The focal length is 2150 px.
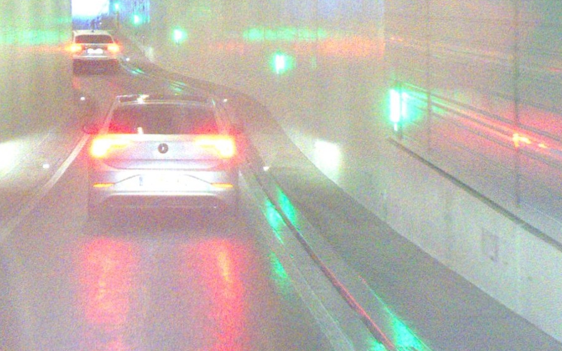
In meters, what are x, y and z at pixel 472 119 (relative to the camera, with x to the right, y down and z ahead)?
(1.57, -0.45, 17.63)

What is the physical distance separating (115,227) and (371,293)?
22.1 ft

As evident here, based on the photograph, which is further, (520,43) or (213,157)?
(213,157)

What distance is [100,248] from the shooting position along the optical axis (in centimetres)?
2296

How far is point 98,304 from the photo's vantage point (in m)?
22.8

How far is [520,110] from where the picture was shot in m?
15.0

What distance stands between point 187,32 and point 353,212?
4.30m

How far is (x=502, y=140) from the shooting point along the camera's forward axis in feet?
52.7

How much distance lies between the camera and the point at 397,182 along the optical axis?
24.5 metres

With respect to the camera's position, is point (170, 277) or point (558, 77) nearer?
point (558, 77)

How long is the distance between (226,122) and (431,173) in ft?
9.78

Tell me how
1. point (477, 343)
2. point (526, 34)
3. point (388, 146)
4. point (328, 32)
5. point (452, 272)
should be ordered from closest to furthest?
point (477, 343)
point (526, 34)
point (452, 272)
point (388, 146)
point (328, 32)

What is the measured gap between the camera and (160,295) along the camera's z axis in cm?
2312

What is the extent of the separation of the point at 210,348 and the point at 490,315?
26.5ft

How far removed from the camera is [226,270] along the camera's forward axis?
23.0m

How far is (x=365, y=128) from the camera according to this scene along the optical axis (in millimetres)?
28820

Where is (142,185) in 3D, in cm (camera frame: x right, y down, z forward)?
(-148, 10, 2294)

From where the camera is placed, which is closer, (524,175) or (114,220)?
(524,175)

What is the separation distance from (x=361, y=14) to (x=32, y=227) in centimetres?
672

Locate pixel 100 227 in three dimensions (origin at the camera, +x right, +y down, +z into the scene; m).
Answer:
(-1.93, 0.55, 22.95)

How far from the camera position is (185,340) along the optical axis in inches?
903

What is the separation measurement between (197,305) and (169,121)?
1.98 meters

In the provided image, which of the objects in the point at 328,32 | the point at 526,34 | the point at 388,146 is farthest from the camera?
the point at 328,32
